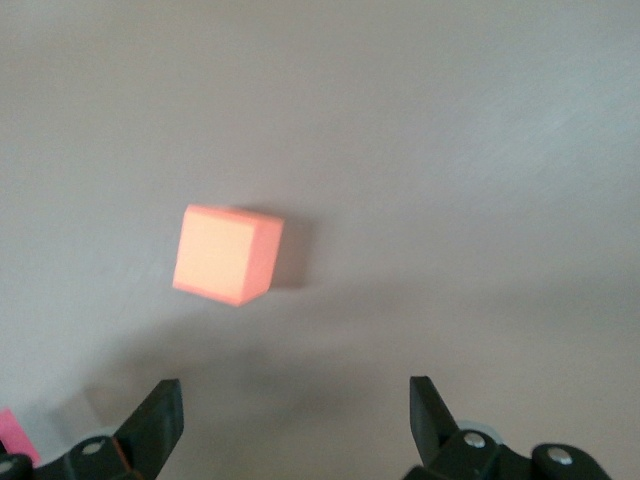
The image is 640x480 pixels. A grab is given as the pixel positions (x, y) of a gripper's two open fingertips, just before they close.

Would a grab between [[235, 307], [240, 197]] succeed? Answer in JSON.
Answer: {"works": true}

